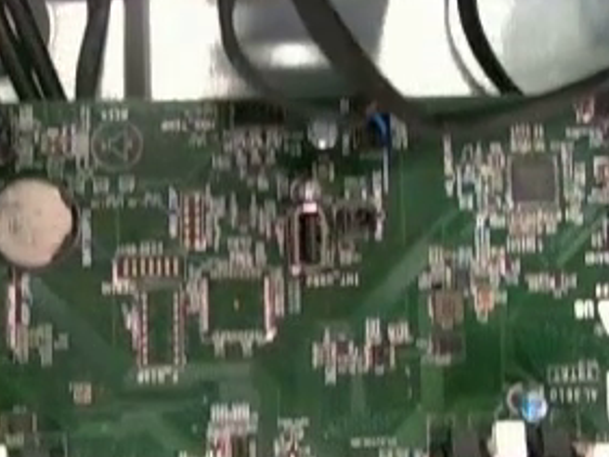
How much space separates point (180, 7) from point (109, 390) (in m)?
0.101

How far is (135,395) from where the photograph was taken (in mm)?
203

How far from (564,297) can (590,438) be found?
3.4 centimetres

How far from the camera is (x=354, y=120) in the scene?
0.702ft

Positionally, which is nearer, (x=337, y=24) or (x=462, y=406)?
(x=337, y=24)

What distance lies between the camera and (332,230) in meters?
0.210

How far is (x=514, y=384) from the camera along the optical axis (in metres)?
0.215

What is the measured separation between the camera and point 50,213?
197 mm

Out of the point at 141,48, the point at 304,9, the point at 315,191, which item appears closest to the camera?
the point at 304,9

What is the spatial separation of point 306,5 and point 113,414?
0.107 m

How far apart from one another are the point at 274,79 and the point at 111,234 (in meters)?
0.060

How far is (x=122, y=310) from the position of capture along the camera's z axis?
0.669ft

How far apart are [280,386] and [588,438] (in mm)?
76

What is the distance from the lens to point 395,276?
21.3 cm

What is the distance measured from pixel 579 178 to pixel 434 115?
4.5 cm

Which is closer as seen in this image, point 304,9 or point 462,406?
point 304,9

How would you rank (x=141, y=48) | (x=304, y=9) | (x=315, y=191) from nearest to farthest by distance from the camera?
(x=304, y=9), (x=315, y=191), (x=141, y=48)

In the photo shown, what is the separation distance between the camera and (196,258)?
207mm

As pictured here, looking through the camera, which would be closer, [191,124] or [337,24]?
[337,24]

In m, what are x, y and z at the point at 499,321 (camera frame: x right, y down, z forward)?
(0.047, 0.023, 0.216)

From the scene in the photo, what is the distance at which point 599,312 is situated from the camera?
21.9 centimetres

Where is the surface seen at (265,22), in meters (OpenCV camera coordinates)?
(-0.011, -0.054, 0.227)

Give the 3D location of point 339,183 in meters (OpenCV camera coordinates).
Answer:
(0.008, -0.011, 0.213)
